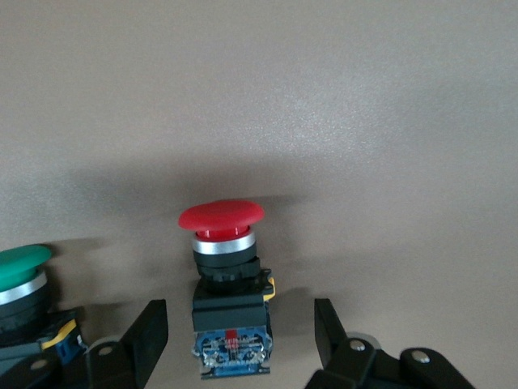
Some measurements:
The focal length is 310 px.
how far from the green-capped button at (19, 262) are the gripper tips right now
about 107 mm

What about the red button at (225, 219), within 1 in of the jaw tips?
nope

